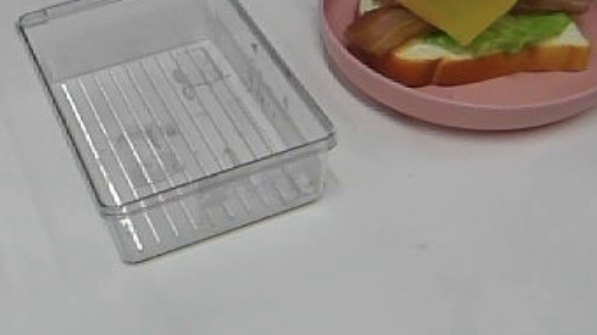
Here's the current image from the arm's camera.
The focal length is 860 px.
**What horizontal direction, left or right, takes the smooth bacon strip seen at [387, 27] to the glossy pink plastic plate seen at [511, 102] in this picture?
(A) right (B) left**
A

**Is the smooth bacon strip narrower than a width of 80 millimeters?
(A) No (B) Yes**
B

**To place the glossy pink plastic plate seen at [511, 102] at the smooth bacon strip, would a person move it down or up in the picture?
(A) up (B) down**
A

